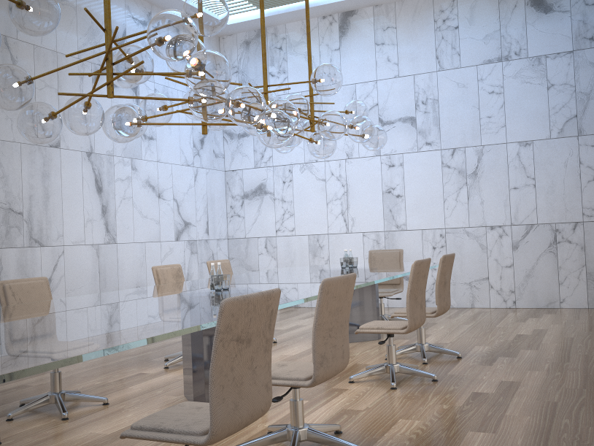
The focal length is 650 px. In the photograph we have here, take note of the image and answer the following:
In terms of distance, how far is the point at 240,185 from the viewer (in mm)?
11795

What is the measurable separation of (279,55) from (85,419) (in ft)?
26.9

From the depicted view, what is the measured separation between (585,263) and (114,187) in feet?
22.5

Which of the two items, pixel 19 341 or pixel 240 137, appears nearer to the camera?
pixel 19 341

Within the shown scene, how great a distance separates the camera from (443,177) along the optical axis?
1022 cm

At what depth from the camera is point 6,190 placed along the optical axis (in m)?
7.53

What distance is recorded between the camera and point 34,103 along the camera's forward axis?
4246mm

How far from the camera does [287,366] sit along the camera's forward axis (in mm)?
3843

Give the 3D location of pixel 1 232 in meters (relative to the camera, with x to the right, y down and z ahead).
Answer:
(-3.39, 0.11, 7.45)

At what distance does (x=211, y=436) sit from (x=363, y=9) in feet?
31.0

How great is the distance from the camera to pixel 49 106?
4270 millimetres

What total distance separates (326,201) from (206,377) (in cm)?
660

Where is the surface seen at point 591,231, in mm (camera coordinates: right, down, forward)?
(4244, 126, 9304)

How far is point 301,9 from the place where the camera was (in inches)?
423

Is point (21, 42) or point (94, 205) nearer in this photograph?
point (21, 42)

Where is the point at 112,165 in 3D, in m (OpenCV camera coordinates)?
(-2.62, -0.82, 9.18)

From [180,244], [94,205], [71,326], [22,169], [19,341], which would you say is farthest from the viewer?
[180,244]

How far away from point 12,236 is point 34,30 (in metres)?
4.48

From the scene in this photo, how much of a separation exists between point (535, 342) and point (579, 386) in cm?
195

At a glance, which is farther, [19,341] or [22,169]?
[22,169]

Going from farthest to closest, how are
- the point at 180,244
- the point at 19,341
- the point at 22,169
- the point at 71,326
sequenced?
the point at 180,244
the point at 22,169
the point at 71,326
the point at 19,341

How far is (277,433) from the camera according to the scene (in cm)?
371

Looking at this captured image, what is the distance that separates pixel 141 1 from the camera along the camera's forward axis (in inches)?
393
